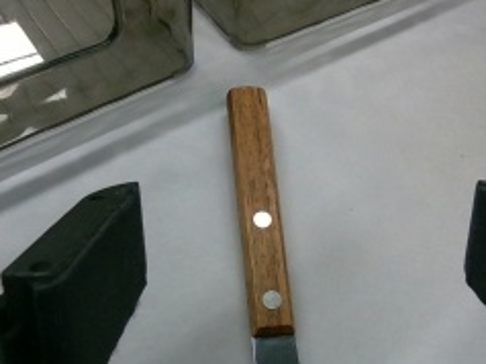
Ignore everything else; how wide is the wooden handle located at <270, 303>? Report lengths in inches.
0.5
